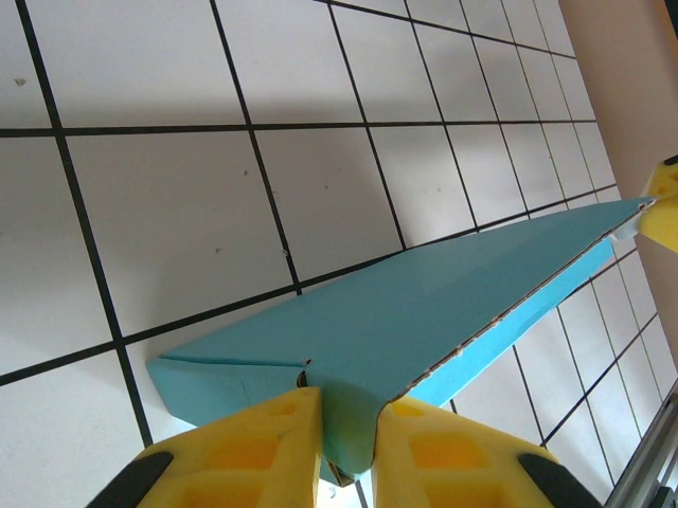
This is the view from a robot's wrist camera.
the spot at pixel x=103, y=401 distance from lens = 7.1 inches.
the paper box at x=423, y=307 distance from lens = 5.4 inches.
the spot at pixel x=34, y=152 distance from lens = 7.2 inches.
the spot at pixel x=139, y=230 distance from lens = 8.0 inches.
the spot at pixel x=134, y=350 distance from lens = 7.5 inches.
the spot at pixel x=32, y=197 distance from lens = 7.0 inches.
